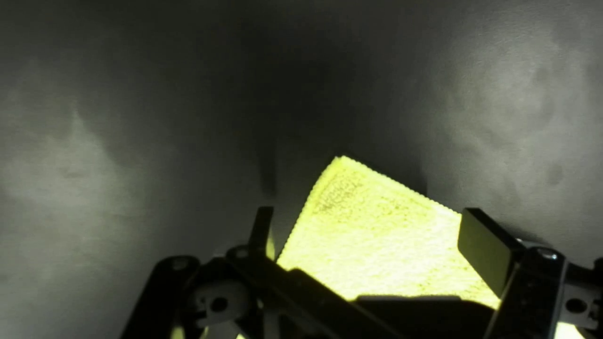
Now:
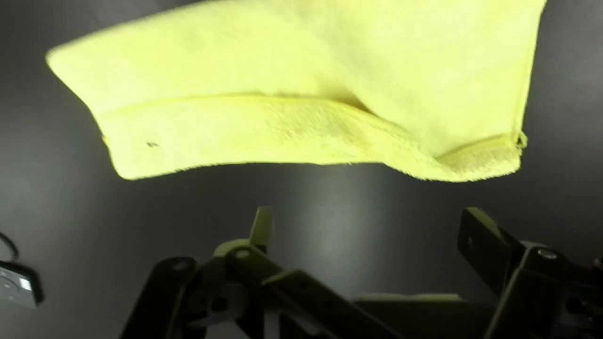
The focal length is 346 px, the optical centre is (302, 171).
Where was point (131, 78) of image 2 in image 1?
out of view
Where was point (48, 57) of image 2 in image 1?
out of view
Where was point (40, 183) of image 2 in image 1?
out of view
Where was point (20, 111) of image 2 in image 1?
out of view
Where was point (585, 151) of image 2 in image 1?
out of view
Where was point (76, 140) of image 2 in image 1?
out of view
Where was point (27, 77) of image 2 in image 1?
out of view
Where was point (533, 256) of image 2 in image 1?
on the gripper
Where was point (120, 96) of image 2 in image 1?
out of view
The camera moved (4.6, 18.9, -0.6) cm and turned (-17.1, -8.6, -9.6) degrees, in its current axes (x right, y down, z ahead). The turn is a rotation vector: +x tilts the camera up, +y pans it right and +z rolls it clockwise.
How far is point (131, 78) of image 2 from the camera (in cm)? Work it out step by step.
Same point in image 1: out of view, so can't triangulate
Estimated depth: about 29.1 cm
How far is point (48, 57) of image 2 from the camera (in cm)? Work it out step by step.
Same point in image 1: out of view, so can't triangulate
Estimated depth: about 30.8 cm
